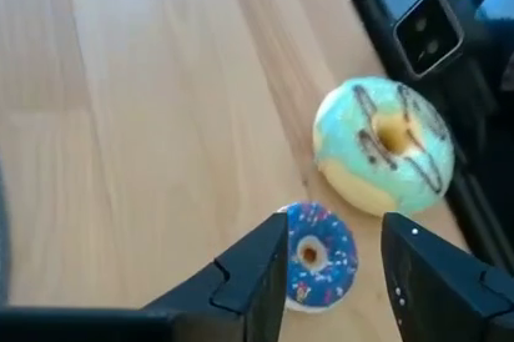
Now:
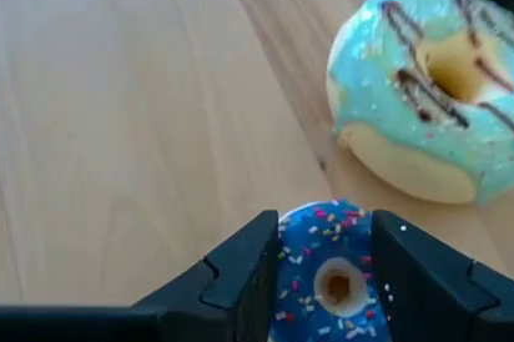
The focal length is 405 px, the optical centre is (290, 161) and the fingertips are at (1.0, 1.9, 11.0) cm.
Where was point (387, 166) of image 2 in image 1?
[346, 187]
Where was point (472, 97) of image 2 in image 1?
[400, 153]
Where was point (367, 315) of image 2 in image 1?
[327, 270]
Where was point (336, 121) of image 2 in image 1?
[316, 155]
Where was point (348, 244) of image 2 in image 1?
[320, 229]
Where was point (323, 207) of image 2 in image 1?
[305, 206]
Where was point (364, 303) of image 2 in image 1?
[325, 264]
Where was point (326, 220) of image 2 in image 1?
[308, 213]
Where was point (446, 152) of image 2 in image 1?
[382, 184]
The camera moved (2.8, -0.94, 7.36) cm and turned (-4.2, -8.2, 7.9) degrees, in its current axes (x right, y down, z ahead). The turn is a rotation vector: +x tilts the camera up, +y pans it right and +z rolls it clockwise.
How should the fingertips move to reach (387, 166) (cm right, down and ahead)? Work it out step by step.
In image 1: (346, 187)
Lens distortion: small
Without the rotation = (346, 187) rotated by (4.2, 8.2, -7.9) degrees = (408, 145)
Disparity in x = 408 − 387 = 21 px
Pixels from centre = 408 − 290 = 118 px
Depth = (focal length × move right − pixels from centre × move ahead) / disparity = (405 × 2.8 − 118 × 7.36) / 21 = (1134 − 868.48) / 21 = 265.52 / 21 = 12.6 cm
Right of the camera = (x − centre x) × depth / focal length = (387 − 290) × 12.6 / 405 = 3.0 cm
Down from the camera = (y − centre y) × depth / focal length = (166 − 161) × 12.6 / 405 = 0.2 cm
Offset = (right, down, depth) − fingertips = (3.0, 0.2, 12.6) − (1.0, 1.9, 11.0) = (2.0, -1.7, 1.6) cm
Between the fingers? no
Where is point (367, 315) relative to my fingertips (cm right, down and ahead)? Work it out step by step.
In image 1: (327, 270)
Lens distortion: small
Without the rotation = (327, 270) rotated by (4.2, 8.2, -7.9) degrees = (398, 231)
Disparity in y = 231 − 315 = -84 px
Pixels from centre = 231 − 161 = 70 px
Depth = (focal length × move down − pixels from centre × move ahead) / disparity = (405 × (-0.94) − 70 × 7.36) / (-84) = (-380.7 − 515.2) / (-84) = -895.9 / (-84) = 10.7 cm
Right of the camera = (x − centre x) × depth / focal length = (367 − 290) × 10.7 / 405 = 2.0 cm
Down from the camera = (y − centre y) × depth / focal length = (315 − 161) × 10.7 / 405 = 4.1 cm
Offset = (right, down, depth) − fingertips = (2.0, 4.1, 10.7) − (1.0, 1.9, 11.0) = (1.0, 2.2, -0.3) cm
Between the fingers? no
